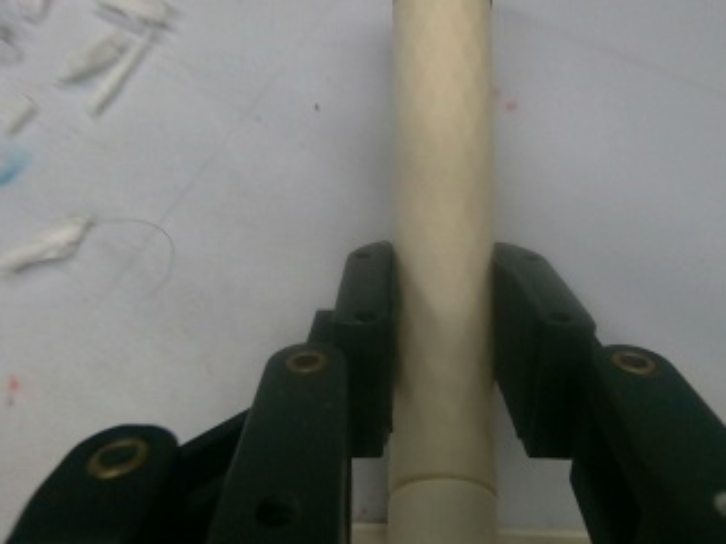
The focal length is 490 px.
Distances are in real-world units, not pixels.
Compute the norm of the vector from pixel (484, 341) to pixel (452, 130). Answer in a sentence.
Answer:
The segment joining pixel (484, 341) and pixel (452, 130) has a length of 40 millimeters.
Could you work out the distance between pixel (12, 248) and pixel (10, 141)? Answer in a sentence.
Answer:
A string stretched from pixel (12, 248) to pixel (10, 141) would measure 34 millimeters.
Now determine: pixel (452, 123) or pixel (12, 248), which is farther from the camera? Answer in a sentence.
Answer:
Between pixel (452, 123) and pixel (12, 248), the more distant from the lens is pixel (12, 248).
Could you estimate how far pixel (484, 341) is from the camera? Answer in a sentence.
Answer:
From where the picture was taken, pixel (484, 341) is about 89 millimeters away.
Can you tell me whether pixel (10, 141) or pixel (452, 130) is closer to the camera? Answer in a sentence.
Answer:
Of pixel (10, 141) and pixel (452, 130), the camera is closer to pixel (452, 130).
